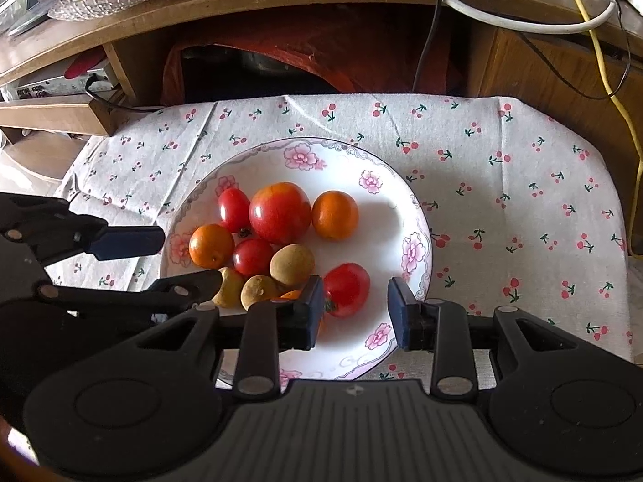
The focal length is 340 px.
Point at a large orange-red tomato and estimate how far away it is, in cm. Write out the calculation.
Position in the image: (279, 213)
Edge pixels: (251, 224), (310, 204)
Apparent span = √((310 - 251)² + (224 - 204)²) = 62 px
Actual span ≈ 4.3 cm
Distance = focal length · actual span / apparent span = 340 · 4.3 / 62 = 23.6 cm
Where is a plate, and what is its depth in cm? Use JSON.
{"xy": [391, 240], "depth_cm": 22.9}
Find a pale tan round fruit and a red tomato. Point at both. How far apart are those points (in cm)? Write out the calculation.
Pale tan round fruit: pixel (292, 264), depth ≈ 21.0 cm
Red tomato: pixel (348, 281), depth ≈ 19.9 cm
Difference across the image ≈ 3.6 cm
Depth difference = 21.0 - 19.9 = 1.1 cm
Straight-line distance = √(difference across the image² + depth difference²) = √(3.6² + 1.1²) = 3.8 cm
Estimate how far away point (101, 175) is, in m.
0.301
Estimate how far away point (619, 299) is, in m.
0.194
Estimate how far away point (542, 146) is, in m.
0.257
